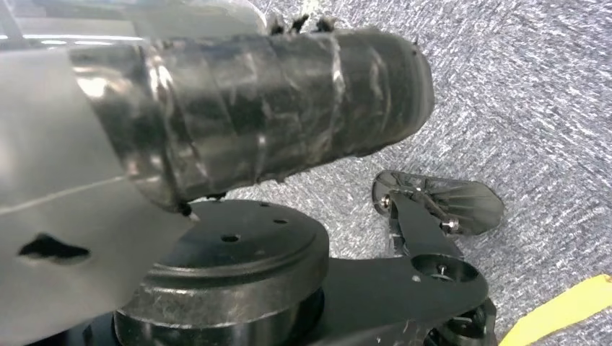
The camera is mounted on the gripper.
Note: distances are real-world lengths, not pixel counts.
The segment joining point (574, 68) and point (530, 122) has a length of 2.4 centimeters.
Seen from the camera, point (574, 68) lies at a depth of 11.9 centimeters.
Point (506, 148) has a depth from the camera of 13.6 centimeters.
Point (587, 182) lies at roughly 12.4 centimeters from the camera.
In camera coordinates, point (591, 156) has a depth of 12.2 centimeters.
